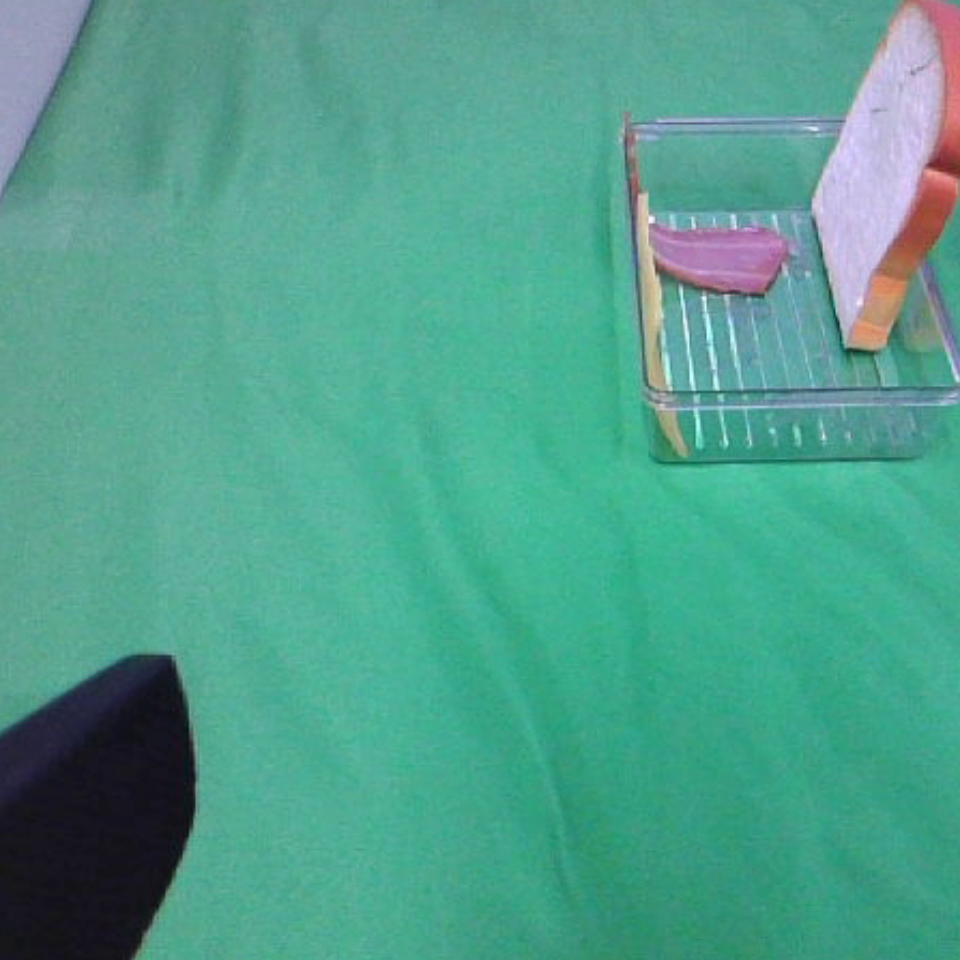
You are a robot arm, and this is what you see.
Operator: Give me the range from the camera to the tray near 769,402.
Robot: 42.6 centimetres
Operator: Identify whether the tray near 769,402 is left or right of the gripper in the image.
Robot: right
